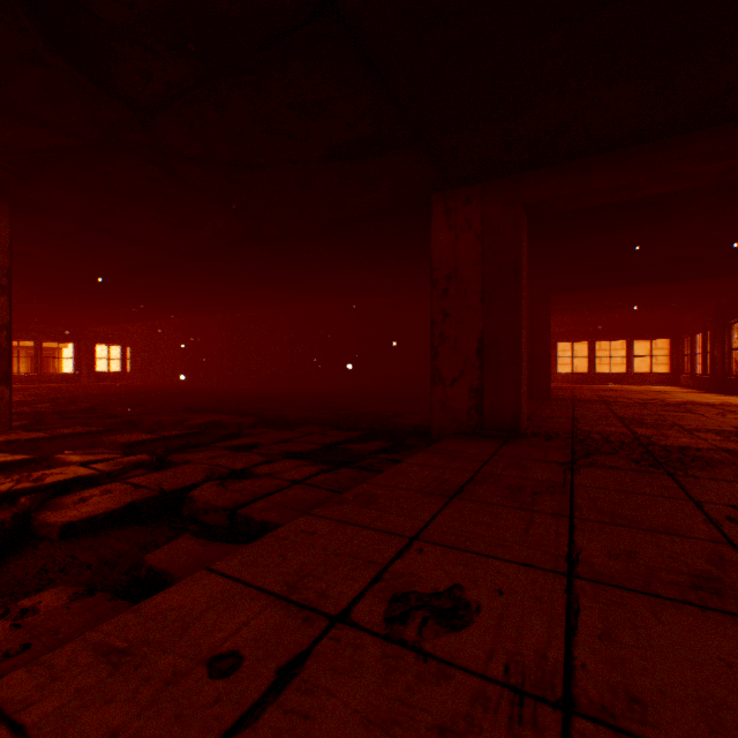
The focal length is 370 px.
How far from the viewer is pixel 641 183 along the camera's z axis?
10.8 feet

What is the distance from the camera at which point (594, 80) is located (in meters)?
2.51

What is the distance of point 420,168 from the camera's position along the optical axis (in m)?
3.64

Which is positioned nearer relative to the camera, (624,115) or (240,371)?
(624,115)

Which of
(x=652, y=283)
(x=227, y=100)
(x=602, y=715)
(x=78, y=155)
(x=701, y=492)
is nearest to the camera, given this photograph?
(x=602, y=715)

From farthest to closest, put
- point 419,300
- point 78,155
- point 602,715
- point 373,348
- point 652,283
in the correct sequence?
1. point 373,348
2. point 419,300
3. point 652,283
4. point 78,155
5. point 602,715

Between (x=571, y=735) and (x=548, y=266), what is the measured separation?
7.59m

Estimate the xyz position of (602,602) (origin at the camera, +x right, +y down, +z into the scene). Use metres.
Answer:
(0.69, 0.69, 1.08)

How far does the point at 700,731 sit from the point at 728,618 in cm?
48

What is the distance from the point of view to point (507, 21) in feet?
6.83

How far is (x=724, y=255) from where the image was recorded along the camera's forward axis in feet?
20.9

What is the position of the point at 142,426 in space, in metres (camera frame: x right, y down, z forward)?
(-3.19, 0.80, 5.19)

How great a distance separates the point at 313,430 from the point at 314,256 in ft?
10.6

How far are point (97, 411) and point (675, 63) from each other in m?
9.01

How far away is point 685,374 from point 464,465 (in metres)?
16.1

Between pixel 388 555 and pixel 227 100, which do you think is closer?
pixel 388 555

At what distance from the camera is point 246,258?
21.6ft

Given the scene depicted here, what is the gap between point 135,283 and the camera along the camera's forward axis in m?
8.43

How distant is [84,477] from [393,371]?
7.83 meters

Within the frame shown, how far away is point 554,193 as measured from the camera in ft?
11.7

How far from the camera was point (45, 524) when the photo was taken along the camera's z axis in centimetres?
190

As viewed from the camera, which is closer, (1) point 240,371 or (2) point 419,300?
(2) point 419,300

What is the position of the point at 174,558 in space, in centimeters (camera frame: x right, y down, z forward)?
(-80, 78, 152)
